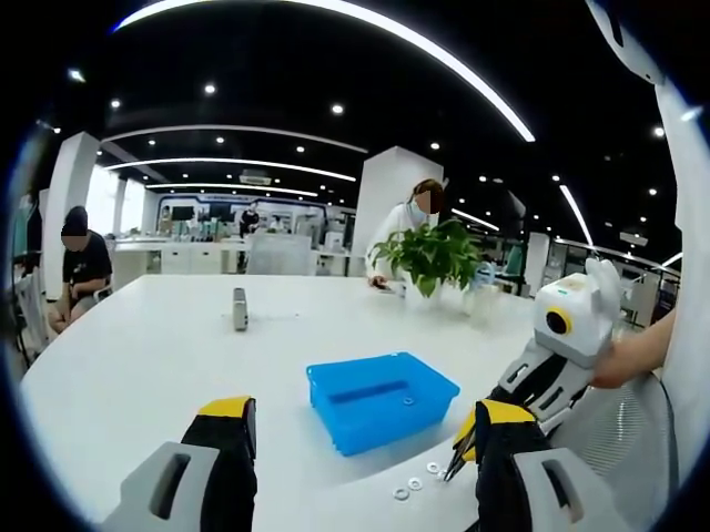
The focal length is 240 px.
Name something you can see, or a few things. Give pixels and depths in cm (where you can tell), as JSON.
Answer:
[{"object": "white table", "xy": [168, 355]}, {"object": "seated person", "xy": [392, 231]}, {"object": "blue container", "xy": [379, 402], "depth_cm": 30.0}, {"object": "potted plant", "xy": [435, 253], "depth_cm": 70.5}]

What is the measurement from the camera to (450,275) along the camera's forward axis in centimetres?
75.2

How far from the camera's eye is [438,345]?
1.763 feet

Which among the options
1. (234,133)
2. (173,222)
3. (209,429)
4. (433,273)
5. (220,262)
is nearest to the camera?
(209,429)

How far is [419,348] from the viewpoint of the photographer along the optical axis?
1.665 ft

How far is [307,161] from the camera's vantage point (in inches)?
163.30

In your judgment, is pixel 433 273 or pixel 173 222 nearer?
pixel 433 273

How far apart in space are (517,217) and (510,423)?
85.61 inches

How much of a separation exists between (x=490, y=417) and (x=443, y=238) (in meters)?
0.722

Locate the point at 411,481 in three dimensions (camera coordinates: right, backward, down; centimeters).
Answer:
(4.4, -17.3, 19.4)

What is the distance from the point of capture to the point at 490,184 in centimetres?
358.5

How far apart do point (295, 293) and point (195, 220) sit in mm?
4964

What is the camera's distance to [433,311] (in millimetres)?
813

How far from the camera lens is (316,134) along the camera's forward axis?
302.6 centimetres

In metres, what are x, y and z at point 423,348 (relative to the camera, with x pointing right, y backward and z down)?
(0.127, -0.510, 0.136)

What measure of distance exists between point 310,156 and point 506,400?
4860mm

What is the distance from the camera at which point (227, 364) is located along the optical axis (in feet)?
1.071

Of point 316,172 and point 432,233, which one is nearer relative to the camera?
point 432,233
